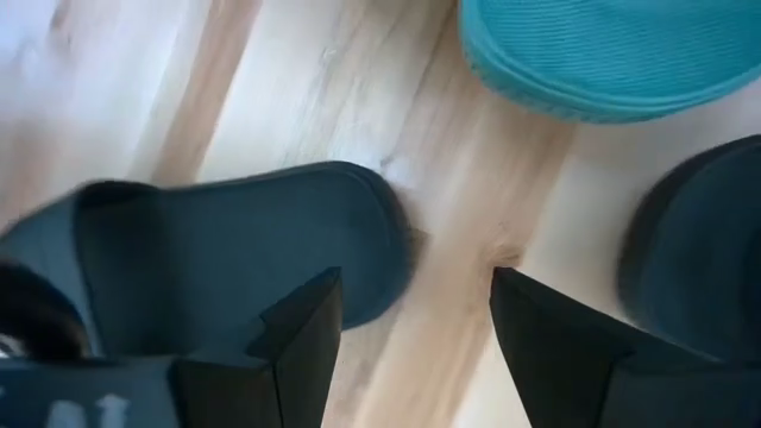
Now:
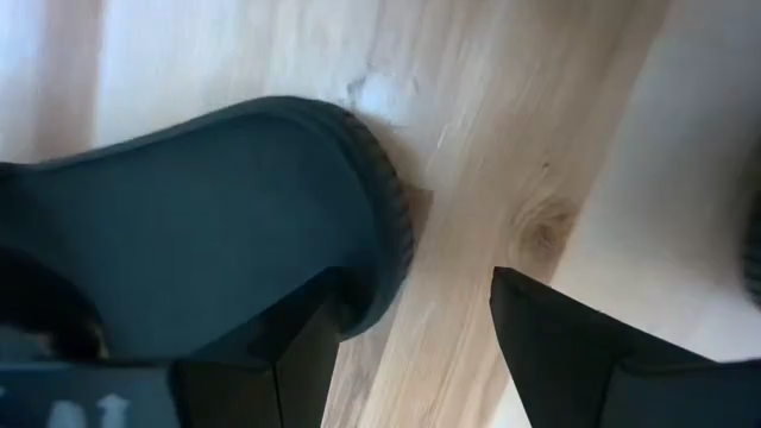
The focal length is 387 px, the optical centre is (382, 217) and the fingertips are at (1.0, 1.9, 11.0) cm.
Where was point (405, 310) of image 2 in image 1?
[403, 317]
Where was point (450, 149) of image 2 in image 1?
[441, 208]
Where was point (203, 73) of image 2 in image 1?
[285, 142]
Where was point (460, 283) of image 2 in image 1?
[443, 298]
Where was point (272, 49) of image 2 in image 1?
[334, 133]
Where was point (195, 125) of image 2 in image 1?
[286, 173]
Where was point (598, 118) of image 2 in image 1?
[534, 199]
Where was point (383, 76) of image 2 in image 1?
[403, 159]
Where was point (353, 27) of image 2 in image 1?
[388, 127]
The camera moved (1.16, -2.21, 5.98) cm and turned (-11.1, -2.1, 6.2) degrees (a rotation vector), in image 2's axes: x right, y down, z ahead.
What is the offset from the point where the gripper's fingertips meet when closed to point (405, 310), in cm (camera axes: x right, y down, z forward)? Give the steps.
In image 1: (403, 317)
Lens distortion: small
With the camera's turn undone = (403, 317) rotated by (11.1, 2.1, -6.2) degrees = (423, 237)
Shift in y = 237 − 310 = -73 px
Pixels from centre = 237 − 217 = 20 px
Depth = (focal length × move down − pixels from centre × move ahead) / shift = (387 × (-2.21) − 20 × 5.98) / (-73) = (-855.27 − 119.6) / (-73) = -974.87 / (-73) = 13.4 cm
Right of the camera = (x − centre x) × depth / focal length = (405 − 382) × 13.4 / 387 = 0.8 cm
Down from the camera = (y − centre y) × depth / focal length = (310 − 217) × 13.4 / 387 = 3.2 cm
From the fingertips = (right, down, depth) − fingertips = (0.8, 3.2, 13.4) − (1.0, 1.9, 11.0) = (-0.2, 1.3, 2.4) cm
Between the fingers? no
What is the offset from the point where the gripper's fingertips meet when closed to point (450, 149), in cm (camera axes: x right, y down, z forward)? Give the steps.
In image 1: (441, 208)
Lens distortion: small
With the camera's turn undone = (441, 208) rotated by (11.1, 2.1, -6.2) degrees = (452, 124)
Shift in y = 124 − 149 = -25 px
Pixels from centre = 124 − 217 = -93 px
Depth = (focal length × move down − pixels from centre × move ahead) / shift = (387 × (-2.21) − (-93) × 5.98) / (-25) = (-855.27 − (-556.14)) / (-25) = -299.13 / (-25) = 12.0 cm
Right of the camera = (x − centre x) × depth / focal length = (450 − 382) × 12.0 / 387 = 2.1 cm
Down from the camera = (y − centre y) × depth / focal length = (149 − 217) × 12.0 / 387 = -2.1 cm
From the fingertips = (right, down, depth) − fingertips = (2.1, -2.1, 12.0) − (1.0, 1.9, 11.0) = (1.1, -4.0, 1.0) cm
Between the fingers? no
